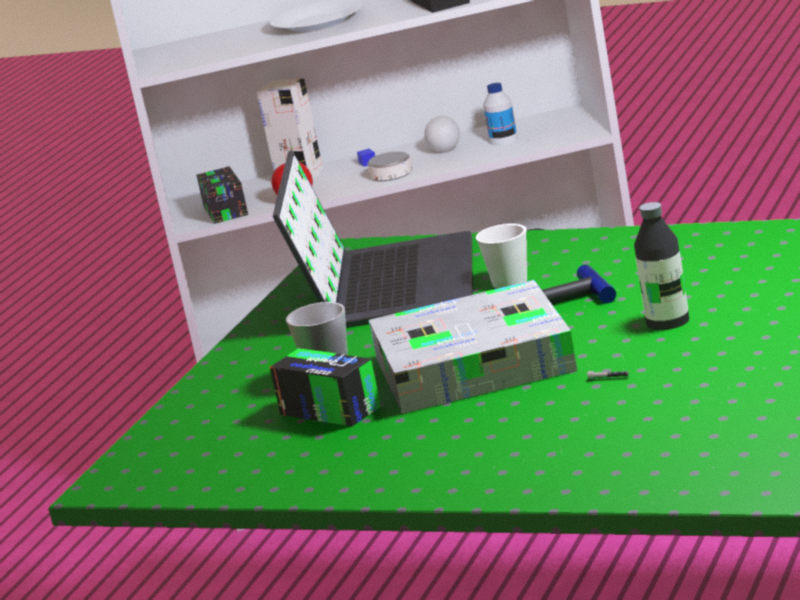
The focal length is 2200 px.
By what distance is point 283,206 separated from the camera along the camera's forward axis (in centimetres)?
334.3

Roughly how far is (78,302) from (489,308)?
2.982 metres

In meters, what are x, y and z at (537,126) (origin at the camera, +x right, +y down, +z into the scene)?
(0.279, -0.353, 4.469)

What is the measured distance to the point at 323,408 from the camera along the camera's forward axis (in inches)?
119.07

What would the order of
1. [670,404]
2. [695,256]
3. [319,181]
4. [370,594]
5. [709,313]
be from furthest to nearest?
[319,181]
[370,594]
[695,256]
[709,313]
[670,404]

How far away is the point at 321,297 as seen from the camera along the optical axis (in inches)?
131.08

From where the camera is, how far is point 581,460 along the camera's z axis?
2775 millimetres

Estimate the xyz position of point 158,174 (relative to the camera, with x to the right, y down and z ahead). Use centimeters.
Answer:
(-46.2, -24.0, 420.4)

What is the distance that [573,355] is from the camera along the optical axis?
3028 mm

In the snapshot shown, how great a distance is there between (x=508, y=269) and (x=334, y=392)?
474 millimetres

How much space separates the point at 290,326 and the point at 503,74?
1507 mm

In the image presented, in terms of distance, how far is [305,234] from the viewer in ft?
11.169

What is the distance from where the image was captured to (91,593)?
4.341 meters

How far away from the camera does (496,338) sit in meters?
3.036

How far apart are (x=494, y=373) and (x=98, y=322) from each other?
291.3 centimetres

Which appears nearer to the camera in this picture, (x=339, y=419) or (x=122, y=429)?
(x=339, y=419)

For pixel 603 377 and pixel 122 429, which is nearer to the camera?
pixel 603 377
